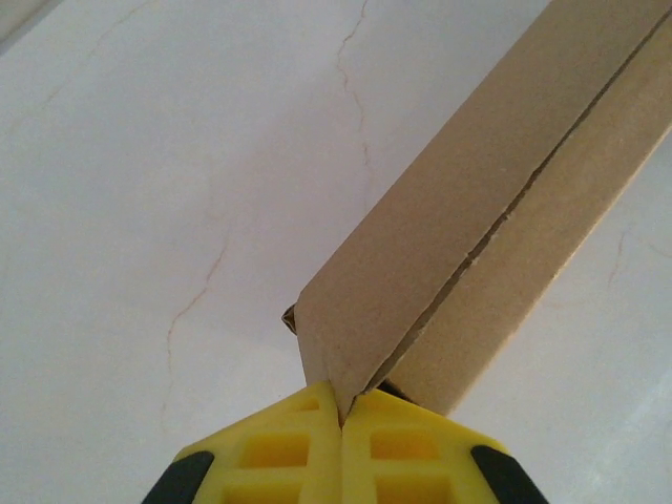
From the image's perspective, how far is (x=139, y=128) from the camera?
1.062ft

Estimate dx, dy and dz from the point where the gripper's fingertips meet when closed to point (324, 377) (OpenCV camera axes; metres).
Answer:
(-0.004, -0.006, 0.000)

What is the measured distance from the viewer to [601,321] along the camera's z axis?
0.829 feet

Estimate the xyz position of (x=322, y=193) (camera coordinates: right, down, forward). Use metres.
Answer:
(-0.010, -0.041, 0.293)

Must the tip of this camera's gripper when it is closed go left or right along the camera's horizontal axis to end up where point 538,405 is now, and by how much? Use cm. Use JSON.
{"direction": "right", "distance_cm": 11.9}

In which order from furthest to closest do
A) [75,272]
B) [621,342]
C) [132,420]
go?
[75,272] → [132,420] → [621,342]

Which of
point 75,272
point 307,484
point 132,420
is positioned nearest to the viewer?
point 307,484

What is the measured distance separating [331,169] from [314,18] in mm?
134

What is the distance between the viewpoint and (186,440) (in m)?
0.26

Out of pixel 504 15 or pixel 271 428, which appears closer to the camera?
pixel 271 428

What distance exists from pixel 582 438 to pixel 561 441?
0.01 m

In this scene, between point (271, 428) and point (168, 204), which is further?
point (168, 204)

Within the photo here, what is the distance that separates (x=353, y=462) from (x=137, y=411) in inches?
10.31

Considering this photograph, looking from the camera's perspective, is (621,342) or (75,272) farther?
(75,272)

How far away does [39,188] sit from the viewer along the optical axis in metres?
0.32

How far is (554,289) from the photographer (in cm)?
26.0

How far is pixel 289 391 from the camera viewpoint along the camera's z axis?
0.866 ft

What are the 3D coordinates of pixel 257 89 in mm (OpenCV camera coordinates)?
(-61, -126, 320)

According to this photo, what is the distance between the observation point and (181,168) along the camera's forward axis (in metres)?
0.31

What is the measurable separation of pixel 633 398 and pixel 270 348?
22.2cm

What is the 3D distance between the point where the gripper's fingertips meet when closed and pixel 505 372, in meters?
0.19

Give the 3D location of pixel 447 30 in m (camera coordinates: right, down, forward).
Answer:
(0.085, -0.169, 0.313)

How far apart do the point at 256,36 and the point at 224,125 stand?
0.270 feet

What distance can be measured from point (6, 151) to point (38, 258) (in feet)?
0.33

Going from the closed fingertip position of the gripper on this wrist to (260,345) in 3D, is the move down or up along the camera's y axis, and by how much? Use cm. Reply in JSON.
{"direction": "down", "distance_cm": 2.8}

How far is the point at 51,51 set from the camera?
35.3 centimetres

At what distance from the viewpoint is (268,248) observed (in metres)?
0.29
